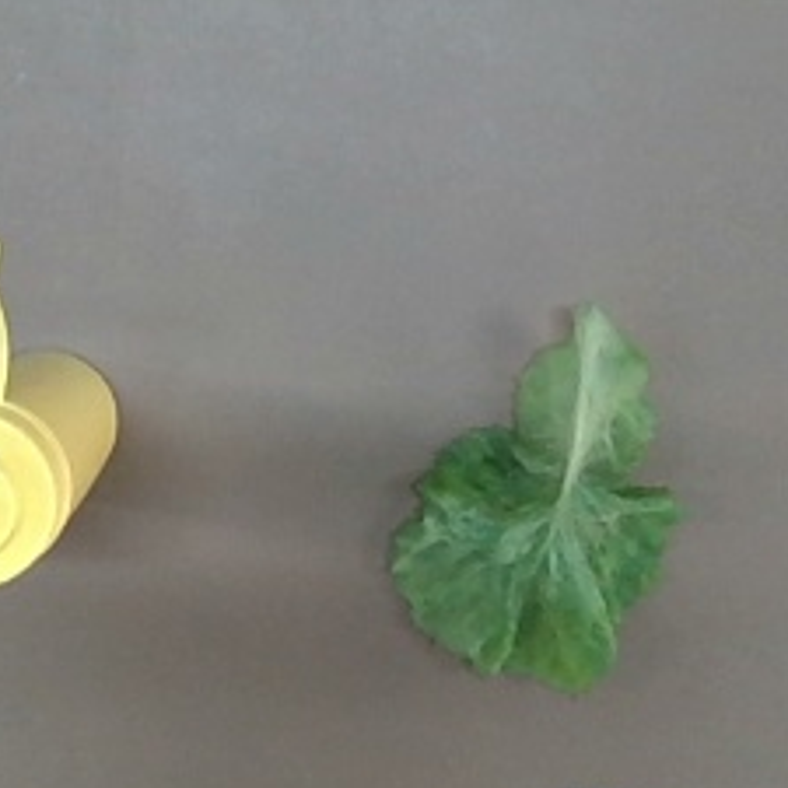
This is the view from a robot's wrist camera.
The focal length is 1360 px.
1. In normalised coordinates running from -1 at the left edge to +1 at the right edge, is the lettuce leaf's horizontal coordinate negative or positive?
positive
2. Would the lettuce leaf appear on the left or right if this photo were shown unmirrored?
right
